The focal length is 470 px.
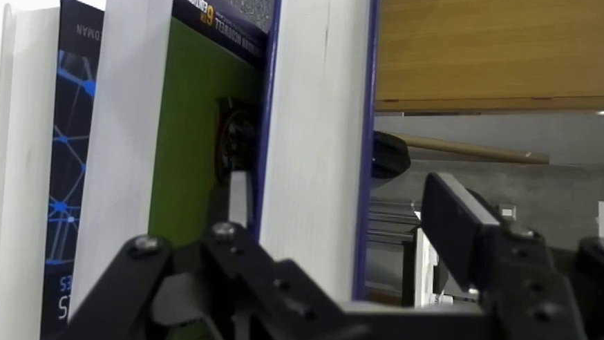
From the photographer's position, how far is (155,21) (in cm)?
23.4

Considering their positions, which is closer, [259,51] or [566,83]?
[259,51]

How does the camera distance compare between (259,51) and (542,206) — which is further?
(542,206)

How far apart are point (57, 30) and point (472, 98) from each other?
11.304 ft

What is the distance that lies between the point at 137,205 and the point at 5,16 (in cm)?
13.1

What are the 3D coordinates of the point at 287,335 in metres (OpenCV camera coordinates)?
(-0.003, 0.028, 0.083)

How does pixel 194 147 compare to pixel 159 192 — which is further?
pixel 194 147

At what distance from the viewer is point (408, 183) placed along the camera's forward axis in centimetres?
330.9

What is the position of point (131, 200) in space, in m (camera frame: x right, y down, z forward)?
(-0.085, 0.016, 0.230)

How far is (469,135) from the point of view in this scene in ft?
11.23

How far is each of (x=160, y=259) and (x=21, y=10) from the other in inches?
8.62

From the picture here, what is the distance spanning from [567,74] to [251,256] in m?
3.60

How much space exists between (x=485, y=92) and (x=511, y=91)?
0.515 ft

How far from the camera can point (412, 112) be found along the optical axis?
3558mm

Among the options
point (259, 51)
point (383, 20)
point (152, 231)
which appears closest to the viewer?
point (152, 231)

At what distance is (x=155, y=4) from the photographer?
23.4 cm

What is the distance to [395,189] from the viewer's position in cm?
333.5

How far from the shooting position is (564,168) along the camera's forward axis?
9.533 ft

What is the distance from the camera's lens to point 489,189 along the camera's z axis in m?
3.02

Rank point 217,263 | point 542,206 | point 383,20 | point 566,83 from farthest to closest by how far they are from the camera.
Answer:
point 383,20, point 566,83, point 542,206, point 217,263

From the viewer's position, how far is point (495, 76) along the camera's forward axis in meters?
3.36

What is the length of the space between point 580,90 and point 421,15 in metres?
1.15

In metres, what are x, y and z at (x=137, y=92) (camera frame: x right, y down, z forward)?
(-0.085, -0.040, 0.234)
